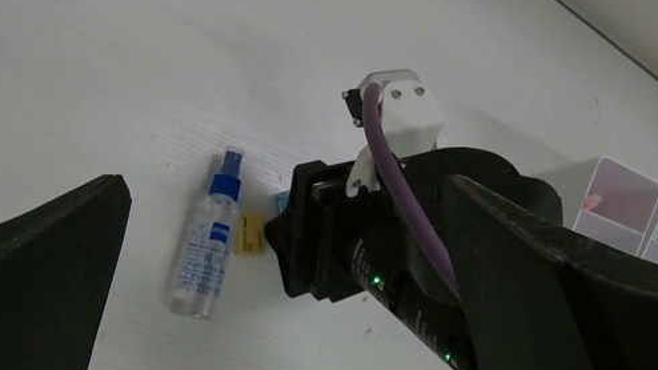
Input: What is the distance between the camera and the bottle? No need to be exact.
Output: Depth: 37 centimeters.
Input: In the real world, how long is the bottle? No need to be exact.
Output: About 13 centimeters, I think.
